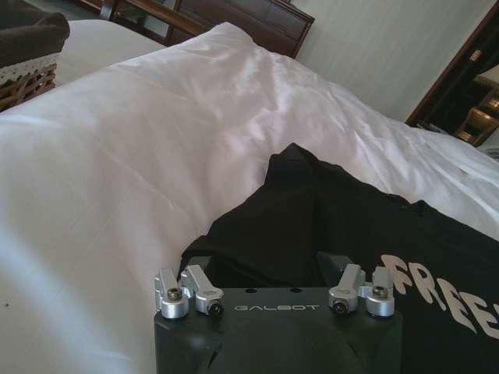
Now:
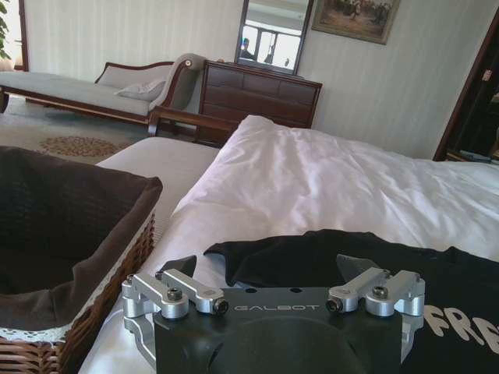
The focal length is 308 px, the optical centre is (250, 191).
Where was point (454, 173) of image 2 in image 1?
[423, 139]
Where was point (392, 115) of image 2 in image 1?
[375, 75]
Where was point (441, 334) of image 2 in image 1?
[403, 292]
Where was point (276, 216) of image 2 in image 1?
[229, 120]
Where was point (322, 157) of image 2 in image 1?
[298, 84]
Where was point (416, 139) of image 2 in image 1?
[390, 106]
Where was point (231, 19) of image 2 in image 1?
out of view
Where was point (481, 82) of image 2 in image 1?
[467, 62]
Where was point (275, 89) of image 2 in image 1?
[263, 12]
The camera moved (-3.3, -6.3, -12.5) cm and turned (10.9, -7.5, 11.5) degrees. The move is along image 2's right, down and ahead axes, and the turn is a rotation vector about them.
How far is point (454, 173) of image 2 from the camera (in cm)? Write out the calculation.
In image 1: (423, 139)
Lens distortion: small
With the camera's turn undone = (423, 139) rotated by (-10.9, 7.5, -11.5) degrees = (466, 156)
Shift in y = 156 − 173 = -17 px
Pixels from centre = 156 − 191 = -35 px
Depth = (focal length × move down − pixels from centre × move ahead) / shift = (308 × (-6.3) − (-35) × (-12.5)) / (-17) = (-1940.4 − 437.5) / (-17) = -2377.9 / (-17) = 139.9 cm
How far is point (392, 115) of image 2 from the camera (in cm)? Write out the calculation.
In image 1: (375, 75)
Lens distortion: small
With the camera's turn undone = (375, 75) rotated by (-10.9, 7.5, -11.5) degrees = (395, 107)
Shift in y = 107 − 115 = -8 px, too small to triangulate
Estimated depth ≈ 338.2 cm
